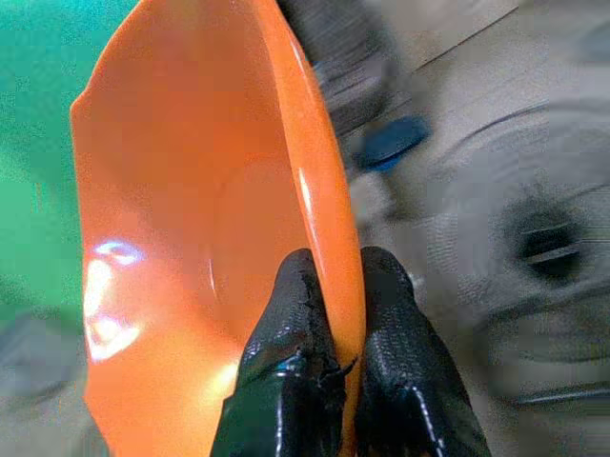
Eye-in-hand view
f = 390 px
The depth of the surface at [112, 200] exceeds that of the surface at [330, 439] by 14.2 centimetres.
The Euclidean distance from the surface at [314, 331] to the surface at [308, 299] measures 0.7 centimetres.
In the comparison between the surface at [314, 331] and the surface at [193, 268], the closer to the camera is the surface at [314, 331].
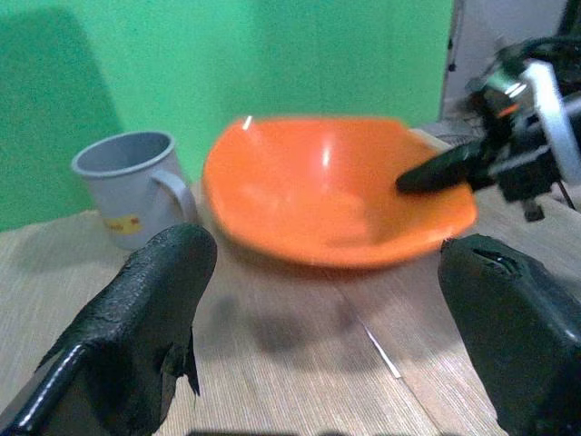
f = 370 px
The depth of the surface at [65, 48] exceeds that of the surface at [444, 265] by 21.7 centimetres.
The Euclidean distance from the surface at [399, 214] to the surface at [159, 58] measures 26.2 centimetres.
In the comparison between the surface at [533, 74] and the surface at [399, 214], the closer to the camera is the surface at [533, 74].
